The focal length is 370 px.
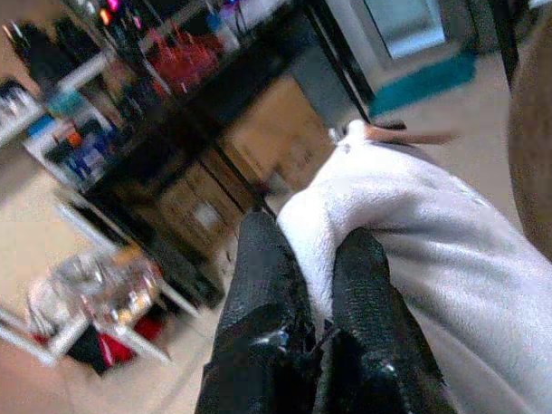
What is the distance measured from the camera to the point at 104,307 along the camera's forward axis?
1.250 meters

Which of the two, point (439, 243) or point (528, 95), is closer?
point (439, 243)

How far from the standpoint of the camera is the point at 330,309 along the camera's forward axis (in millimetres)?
67

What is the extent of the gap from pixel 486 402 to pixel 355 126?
0.393ft

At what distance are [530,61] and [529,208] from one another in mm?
144

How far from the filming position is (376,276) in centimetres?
6.7

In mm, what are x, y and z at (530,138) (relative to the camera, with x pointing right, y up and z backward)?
(239, 65, -340)

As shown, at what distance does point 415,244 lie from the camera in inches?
4.06

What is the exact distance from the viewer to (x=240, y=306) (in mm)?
63

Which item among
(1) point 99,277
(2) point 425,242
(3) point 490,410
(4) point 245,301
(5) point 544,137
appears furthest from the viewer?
(1) point 99,277

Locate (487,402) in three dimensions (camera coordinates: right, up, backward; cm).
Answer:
(4.9, -4.5, -8.5)

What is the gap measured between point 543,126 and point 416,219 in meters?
0.315

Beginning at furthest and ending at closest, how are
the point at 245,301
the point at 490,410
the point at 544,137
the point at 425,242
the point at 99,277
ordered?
the point at 99,277 > the point at 544,137 > the point at 425,242 > the point at 490,410 > the point at 245,301

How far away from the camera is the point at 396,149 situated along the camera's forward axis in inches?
6.24

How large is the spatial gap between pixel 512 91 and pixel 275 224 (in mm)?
397

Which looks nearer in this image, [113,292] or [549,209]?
[549,209]

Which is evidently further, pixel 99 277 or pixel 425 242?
pixel 99 277

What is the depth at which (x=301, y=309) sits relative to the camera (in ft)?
0.202

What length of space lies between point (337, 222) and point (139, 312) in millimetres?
1330

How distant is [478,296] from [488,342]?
0.040 ft

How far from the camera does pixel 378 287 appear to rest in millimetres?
65

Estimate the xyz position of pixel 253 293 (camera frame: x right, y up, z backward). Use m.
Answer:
(-0.004, -0.015, -0.063)

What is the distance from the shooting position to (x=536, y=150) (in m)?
0.337
